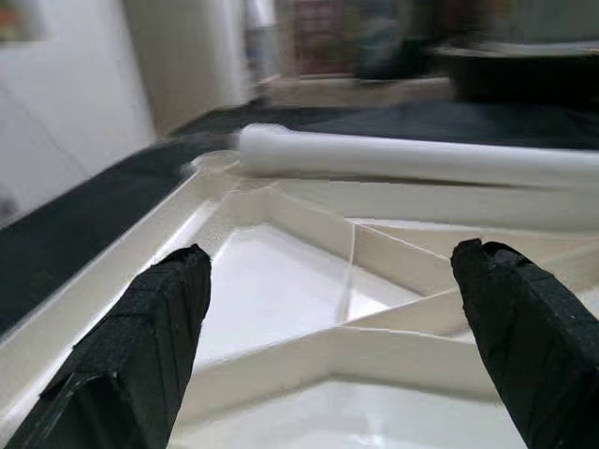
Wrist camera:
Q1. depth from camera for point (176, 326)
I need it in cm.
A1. About 7.8 centimetres.

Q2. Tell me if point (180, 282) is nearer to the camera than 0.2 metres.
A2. Yes.

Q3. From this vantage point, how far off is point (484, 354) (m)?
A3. About 0.086 metres.

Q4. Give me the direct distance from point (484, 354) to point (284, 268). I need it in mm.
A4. About 171 millimetres.

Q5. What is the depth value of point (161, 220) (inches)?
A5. About 11.2 inches.

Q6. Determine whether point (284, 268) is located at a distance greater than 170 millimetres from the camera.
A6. Yes.

